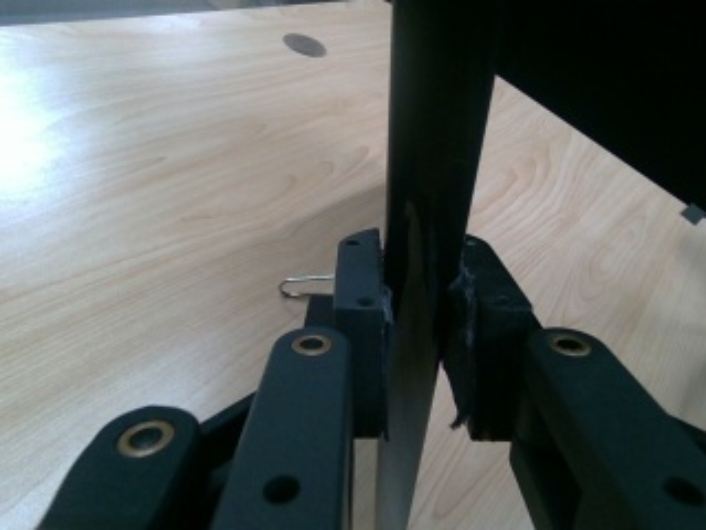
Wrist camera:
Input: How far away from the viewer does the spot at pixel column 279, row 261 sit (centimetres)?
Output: In camera coordinates, the spot at pixel column 279, row 261 has a depth of 31.1 cm.
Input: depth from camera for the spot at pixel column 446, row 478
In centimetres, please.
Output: The picture puts the spot at pixel column 446, row 478 at a depth of 24.9 cm.
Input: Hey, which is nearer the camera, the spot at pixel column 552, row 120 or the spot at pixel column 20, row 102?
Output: For the spot at pixel column 552, row 120 versus the spot at pixel column 20, row 102, closer to the camera is the spot at pixel column 20, row 102.
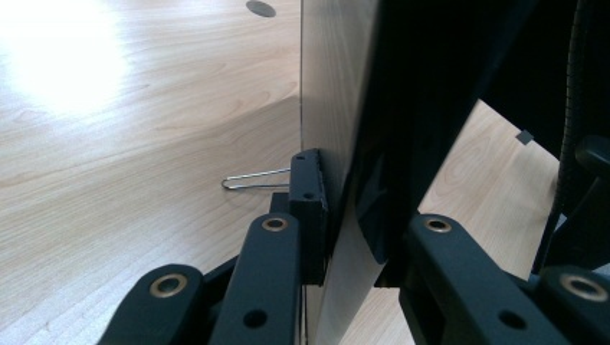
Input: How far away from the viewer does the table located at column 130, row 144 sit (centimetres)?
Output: In camera coordinates, the table located at column 130, row 144 has a depth of 27.1 cm.
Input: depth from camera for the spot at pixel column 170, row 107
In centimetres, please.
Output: The picture puts the spot at pixel column 170, row 107 at a depth of 31.1 cm.
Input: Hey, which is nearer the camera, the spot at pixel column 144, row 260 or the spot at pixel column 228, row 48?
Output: For the spot at pixel column 144, row 260 versus the spot at pixel column 228, row 48, closer to the camera is the spot at pixel column 144, row 260.
